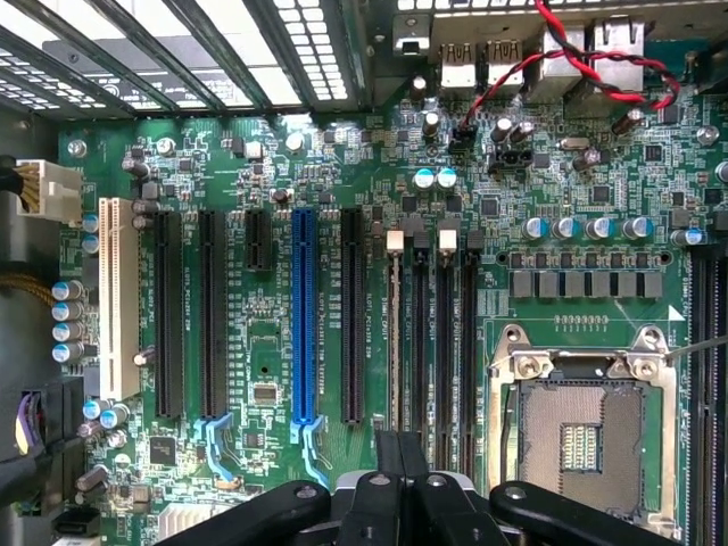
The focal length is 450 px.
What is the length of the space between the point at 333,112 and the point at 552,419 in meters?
0.161

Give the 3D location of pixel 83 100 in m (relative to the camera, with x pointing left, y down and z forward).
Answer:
(0.114, -0.072, 0.181)

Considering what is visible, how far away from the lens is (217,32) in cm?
13.3

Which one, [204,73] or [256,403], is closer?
[204,73]

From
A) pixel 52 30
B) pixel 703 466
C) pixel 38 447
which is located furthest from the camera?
pixel 703 466

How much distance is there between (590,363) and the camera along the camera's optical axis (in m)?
0.186

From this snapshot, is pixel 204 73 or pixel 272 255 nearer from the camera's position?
pixel 204 73

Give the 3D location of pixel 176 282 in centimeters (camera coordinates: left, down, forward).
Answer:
(8.2, 0.2, 19.8)

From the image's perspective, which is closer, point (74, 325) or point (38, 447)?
point (38, 447)

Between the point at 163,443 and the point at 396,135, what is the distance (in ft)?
0.564

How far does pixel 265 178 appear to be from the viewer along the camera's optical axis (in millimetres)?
197

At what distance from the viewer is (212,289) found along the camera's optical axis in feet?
0.629

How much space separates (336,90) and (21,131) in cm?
14.0

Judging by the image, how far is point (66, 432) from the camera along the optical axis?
0.632 ft

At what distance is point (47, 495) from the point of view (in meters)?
0.182

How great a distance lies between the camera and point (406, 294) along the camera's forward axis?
191 mm

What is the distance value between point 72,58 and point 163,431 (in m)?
0.153

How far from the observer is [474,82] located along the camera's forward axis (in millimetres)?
174

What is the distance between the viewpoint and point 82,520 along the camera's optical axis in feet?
0.651

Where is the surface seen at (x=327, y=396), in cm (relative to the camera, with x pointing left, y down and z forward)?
(1.6, 5.2, 19.6)

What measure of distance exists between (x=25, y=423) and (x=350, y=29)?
18.4 centimetres

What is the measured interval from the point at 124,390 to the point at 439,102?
0.181m

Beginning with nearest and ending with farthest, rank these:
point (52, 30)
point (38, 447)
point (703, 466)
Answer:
point (52, 30)
point (38, 447)
point (703, 466)
